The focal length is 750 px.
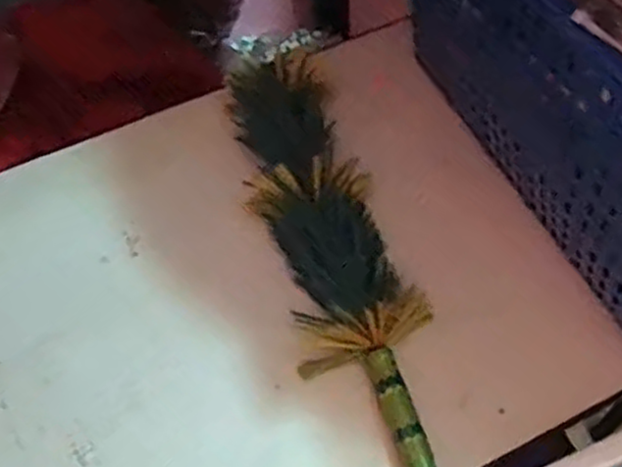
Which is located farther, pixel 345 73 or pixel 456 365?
pixel 345 73

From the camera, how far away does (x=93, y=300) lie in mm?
672

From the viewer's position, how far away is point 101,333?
25.96 inches

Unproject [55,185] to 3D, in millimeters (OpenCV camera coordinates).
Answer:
(-238, -45, 722)

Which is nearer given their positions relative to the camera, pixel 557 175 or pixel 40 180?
pixel 557 175

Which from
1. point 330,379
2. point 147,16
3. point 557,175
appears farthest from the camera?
point 147,16

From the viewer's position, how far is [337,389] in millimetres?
617

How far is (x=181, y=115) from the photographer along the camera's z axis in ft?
2.48

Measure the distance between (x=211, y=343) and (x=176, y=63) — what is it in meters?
0.73

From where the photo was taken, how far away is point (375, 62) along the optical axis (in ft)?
2.36

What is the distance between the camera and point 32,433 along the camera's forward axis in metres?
0.61

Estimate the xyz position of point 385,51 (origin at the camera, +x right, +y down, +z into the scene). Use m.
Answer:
(0.072, -0.177, 0.723)

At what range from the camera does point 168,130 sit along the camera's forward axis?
74.4cm

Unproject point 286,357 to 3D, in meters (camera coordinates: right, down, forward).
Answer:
(-0.019, 0.104, 0.637)

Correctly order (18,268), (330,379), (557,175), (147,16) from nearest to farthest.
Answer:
(557,175)
(330,379)
(18,268)
(147,16)

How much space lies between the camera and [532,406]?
60.8 cm

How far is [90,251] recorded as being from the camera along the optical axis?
69.3cm

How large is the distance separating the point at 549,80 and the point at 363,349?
262mm

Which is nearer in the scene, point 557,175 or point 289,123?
point 557,175

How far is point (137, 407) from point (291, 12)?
0.83 meters

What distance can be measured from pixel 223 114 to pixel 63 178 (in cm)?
16.1

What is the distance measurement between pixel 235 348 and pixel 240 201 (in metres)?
0.13

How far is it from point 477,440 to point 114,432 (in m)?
0.29
